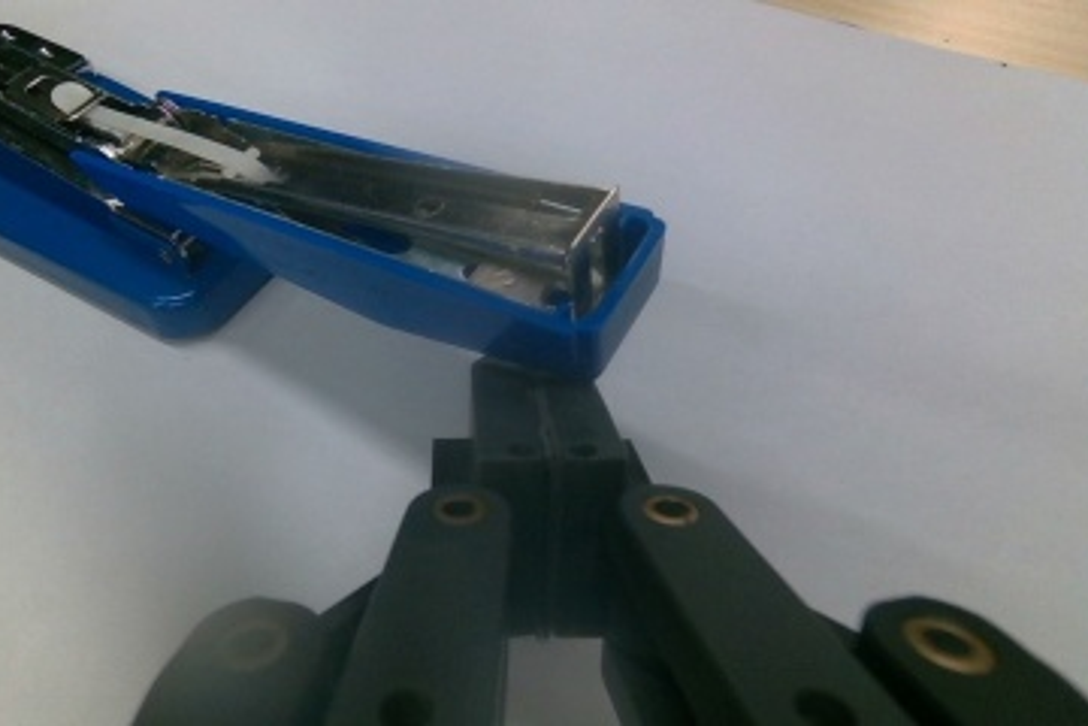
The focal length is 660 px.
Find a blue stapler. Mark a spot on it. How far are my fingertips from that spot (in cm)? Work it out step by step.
Where the fingertips would meet: pixel (516, 400), depth ≈ 11.2 cm
Blue stapler: pixel (173, 198), depth ≈ 12.1 cm
Forward = object depth - fingertip depth = 12.1 - 11.2 = 0.9 cm
Right of the fingertips ≈ -6.3 cm
Down from the fingertips ≈ -3.7 cm
Total distance = √(forward² + right² + down²) = √(0.9² + (-6.3)² + (-3.7)²) = 7.4 cm
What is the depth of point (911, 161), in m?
0.164
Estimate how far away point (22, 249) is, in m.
0.148
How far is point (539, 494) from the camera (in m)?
0.077
